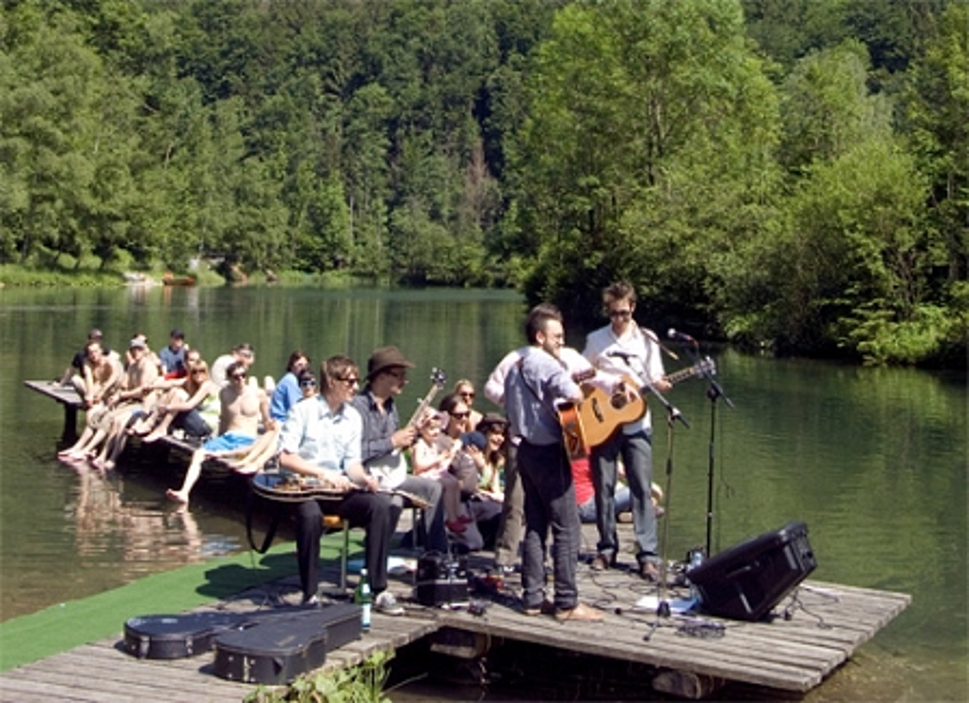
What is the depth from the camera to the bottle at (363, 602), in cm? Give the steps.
Edge pixels: (365, 568), (364, 630)
Actual size across the view ≈ 34.8 cm
Apparent size = √((365 - 364)² + (630 - 568)²) = 62 px
Focal length ≈ 1410 px
Distance = focal length · actual size / apparent size = 1410 · 34.8 / 62 = 791.4 cm
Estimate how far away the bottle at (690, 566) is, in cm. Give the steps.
Edge pixels: (700, 547), (694, 604)
Actual size across the view ≈ 36.5 cm
Apparent size = √((700 - 694)² + (604 - 547)²) = 57 px
Distance = focal length · actual size / apparent size = 1410 · 36.5 / 57 = 902.9 cm
